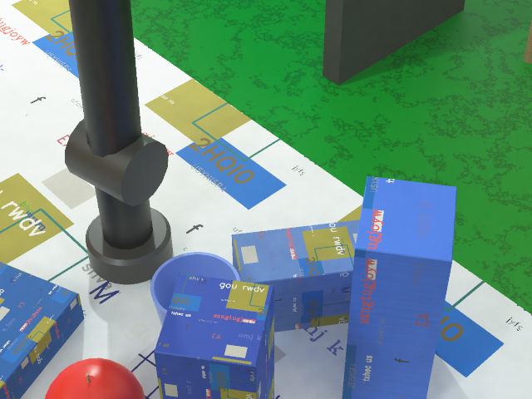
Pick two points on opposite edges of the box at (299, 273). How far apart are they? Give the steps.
Physical span ≈ 9.5 cm
Endpoints: (294, 227), (306, 328)
Apparent span = √((306 − 294)² + (328 − 227)²) = 102 px
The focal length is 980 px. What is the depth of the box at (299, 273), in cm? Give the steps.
Depth = focal length × physical span ÷ apparent span = 980 × 9.5 ÷ 102 = 91.3 cm
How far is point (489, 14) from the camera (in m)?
2.440
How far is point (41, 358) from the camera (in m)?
0.868
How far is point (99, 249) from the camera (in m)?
0.937
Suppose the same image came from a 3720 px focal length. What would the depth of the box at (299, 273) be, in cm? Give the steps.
Depth = focal length × physical span ÷ apparent span = 3720 × 9.5 ÷ 102 = 346.5 cm
